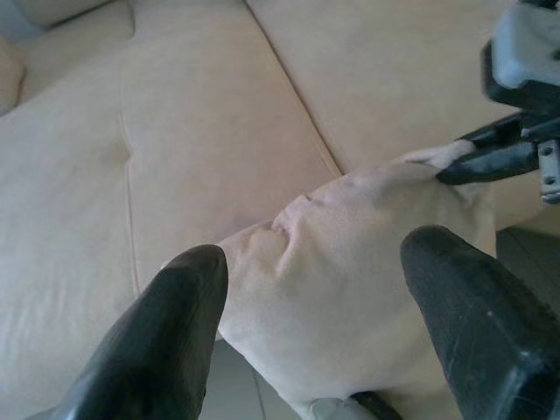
Q: Can you tell me whether the spot at pixel <451, 354> or the pillow at <350, 254> is closer to the camera? Answer in a sentence.
A: Looking at the spot at pixel <451, 354> and the pillow at <350, 254>, what sits nearer the lens is the spot at pixel <451, 354>.
Q: For this image, determine the depth of the spot at pixel <367, 216>. Report lengths in cm. Answer in a sentence.
A: Relative to the camera, the spot at pixel <367, 216> sits at a depth of 26.7cm.
Q: What is the distance between the camera and the spot at pixel <213, 179> in cm? Answer in a sentence.
A: In this image, the depth of the spot at pixel <213, 179> is roughly 46.9cm.
Q: What's the depth of the spot at pixel <372, 74> in this frame in cm? Answer in a sentence.
A: The distance from the camera to the spot at pixel <372, 74> is 49.2cm.
Q: Guess how far the spot at pixel <22, 263> is from the lens. Report lengths in cm. Answer in a sentence.
A: In this image, the depth of the spot at pixel <22, 263> is roughly 48.2cm.
Q: Compute the depth of the spot at pixel <321, 124> in camera coordinates. Report lengths in cm. Answer in a sentence.
A: Along the camera's viewing axis, the spot at pixel <321, 124> is 49.0cm out.
Q: Estimate depth: the spot at pixel <414, 49>. Report lengths in cm. Answer in a sentence.
A: The distance from the camera to the spot at pixel <414, 49> comes out to 48.2cm.
